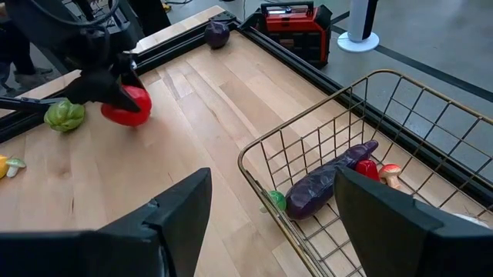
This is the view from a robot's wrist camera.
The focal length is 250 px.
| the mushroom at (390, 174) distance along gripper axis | 0.20 meters |
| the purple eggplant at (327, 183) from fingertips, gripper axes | Right: 0.09 meters, down: 0.11 meters, forward: 0.19 meters |
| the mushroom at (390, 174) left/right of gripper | Right |
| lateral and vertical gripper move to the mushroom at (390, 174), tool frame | Right: 0.18 meters, down: 0.11 meters |
